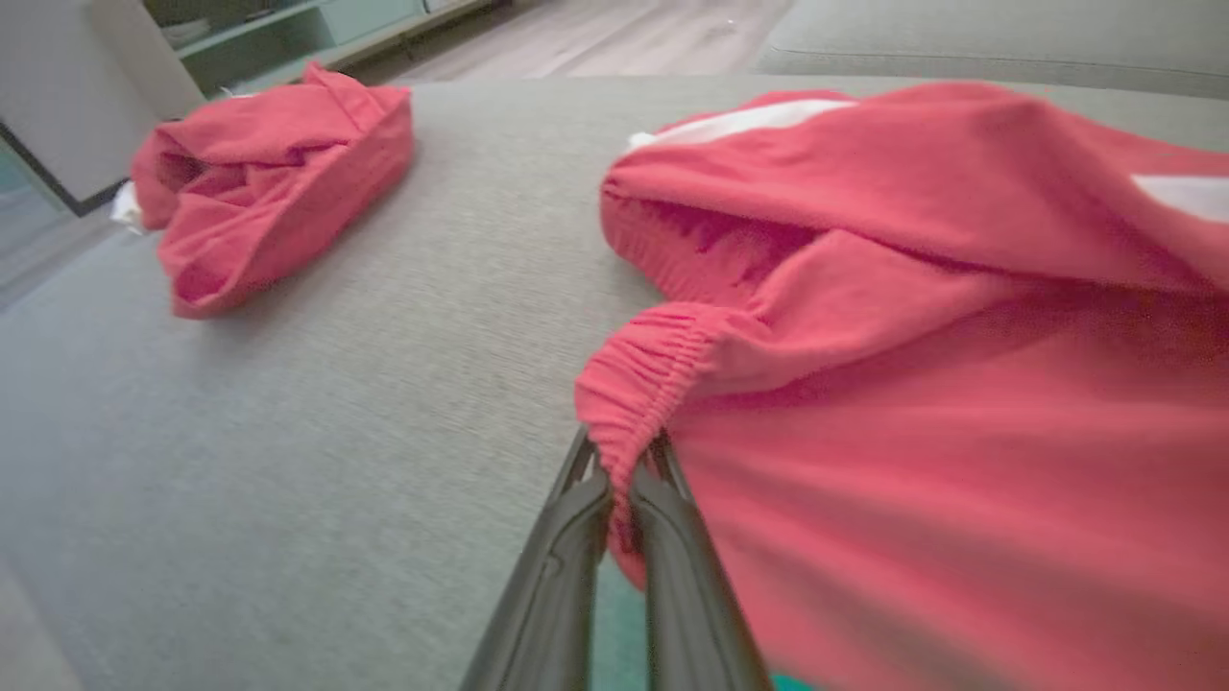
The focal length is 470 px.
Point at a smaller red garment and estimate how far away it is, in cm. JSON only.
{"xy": [257, 174], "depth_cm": 25.9}
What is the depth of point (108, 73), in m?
1.406
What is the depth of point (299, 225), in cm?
21.2
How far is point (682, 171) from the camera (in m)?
0.145
